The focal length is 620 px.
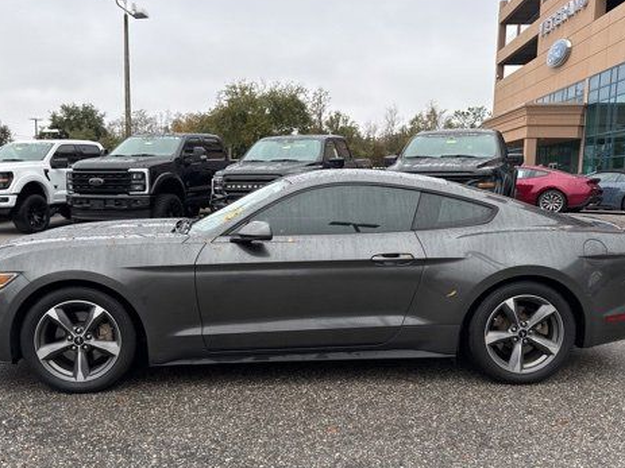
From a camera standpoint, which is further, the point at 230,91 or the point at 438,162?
the point at 230,91

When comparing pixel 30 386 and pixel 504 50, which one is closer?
pixel 30 386

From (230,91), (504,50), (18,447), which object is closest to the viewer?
(18,447)

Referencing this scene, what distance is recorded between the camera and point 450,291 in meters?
4.10

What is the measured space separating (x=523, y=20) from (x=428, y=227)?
2336 inches

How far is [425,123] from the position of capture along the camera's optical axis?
198 feet

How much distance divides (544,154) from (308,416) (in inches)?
1794

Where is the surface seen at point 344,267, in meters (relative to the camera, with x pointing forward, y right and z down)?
(4.02, 0.21, 0.22)

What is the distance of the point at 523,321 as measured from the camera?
421cm

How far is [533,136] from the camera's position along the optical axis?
38800 millimetres

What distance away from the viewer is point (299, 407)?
3770 millimetres

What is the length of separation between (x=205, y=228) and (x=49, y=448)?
170cm

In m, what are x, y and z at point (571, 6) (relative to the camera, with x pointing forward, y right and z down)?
(40.36, 16.23, -14.28)

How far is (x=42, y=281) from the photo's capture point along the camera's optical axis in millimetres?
3839

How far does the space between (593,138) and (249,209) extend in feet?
122

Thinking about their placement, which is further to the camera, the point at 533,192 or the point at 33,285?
the point at 533,192

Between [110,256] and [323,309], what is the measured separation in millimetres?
1412

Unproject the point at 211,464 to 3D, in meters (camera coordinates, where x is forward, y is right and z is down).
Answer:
(3.07, -0.51, 1.16)

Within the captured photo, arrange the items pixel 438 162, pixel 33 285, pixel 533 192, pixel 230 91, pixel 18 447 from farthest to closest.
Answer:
pixel 230 91 → pixel 533 192 → pixel 438 162 → pixel 33 285 → pixel 18 447

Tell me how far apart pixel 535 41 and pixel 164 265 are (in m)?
52.0

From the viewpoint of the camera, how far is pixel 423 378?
4.32 meters

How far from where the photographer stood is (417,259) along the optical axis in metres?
4.09

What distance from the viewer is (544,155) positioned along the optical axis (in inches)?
1792
